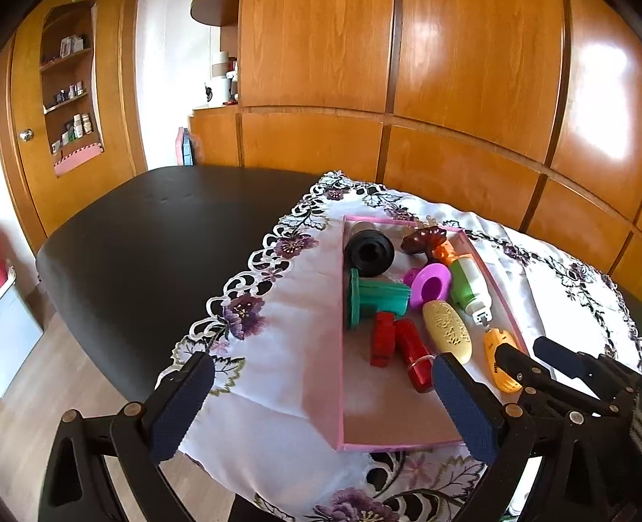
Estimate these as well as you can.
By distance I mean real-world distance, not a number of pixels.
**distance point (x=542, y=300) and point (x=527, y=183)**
31.1 centimetres

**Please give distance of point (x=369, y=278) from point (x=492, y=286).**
15.7 centimetres

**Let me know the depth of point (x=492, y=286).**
26.9 centimetres

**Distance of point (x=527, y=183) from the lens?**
44.2 centimetres

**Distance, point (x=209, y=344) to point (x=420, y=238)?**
26.6 centimetres

